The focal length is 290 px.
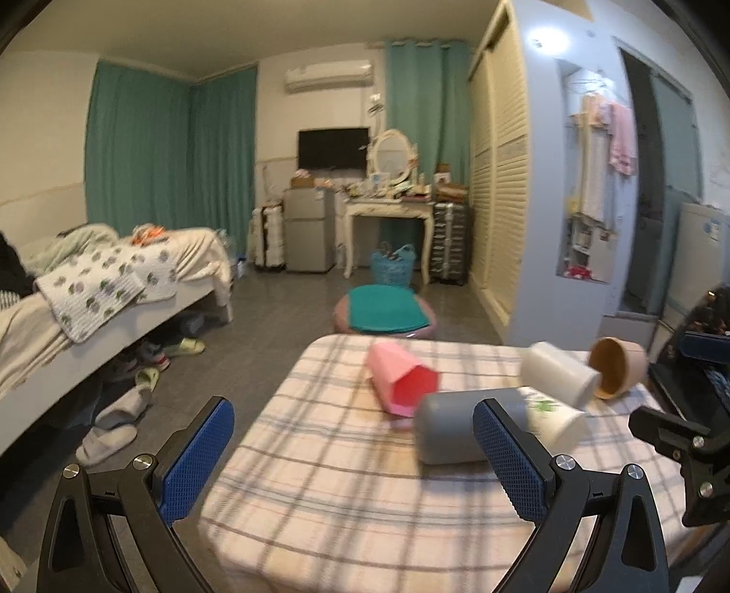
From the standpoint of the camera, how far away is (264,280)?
2.590m

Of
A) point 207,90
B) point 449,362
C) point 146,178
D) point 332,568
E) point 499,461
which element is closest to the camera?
point 499,461

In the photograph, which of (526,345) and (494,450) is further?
(526,345)

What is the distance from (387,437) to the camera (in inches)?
11.08

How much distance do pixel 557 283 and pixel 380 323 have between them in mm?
1137

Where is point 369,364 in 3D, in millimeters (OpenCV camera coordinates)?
(6, 86, 364)

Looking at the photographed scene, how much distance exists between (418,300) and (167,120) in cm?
351.3

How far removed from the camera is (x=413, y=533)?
173 mm

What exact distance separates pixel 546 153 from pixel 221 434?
1530mm

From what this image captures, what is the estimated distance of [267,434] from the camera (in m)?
0.276

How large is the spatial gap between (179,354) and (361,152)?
234.6 centimetres

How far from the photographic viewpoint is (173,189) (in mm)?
2760

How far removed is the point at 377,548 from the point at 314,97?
3.303 meters

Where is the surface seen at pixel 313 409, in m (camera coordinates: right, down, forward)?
(-0.060, 0.132, 0.322)

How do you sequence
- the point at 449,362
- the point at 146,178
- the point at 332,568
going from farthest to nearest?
the point at 146,178 > the point at 449,362 > the point at 332,568

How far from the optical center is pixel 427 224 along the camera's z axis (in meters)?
2.370

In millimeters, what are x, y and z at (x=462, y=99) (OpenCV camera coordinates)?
(951, -1916, 2259)

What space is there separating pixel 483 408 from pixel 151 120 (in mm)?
3645

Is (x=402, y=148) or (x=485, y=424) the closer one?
(x=485, y=424)

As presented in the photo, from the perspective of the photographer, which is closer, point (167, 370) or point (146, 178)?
point (167, 370)

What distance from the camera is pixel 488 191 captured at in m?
1.981

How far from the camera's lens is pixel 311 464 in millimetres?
244

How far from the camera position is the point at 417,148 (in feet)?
8.292
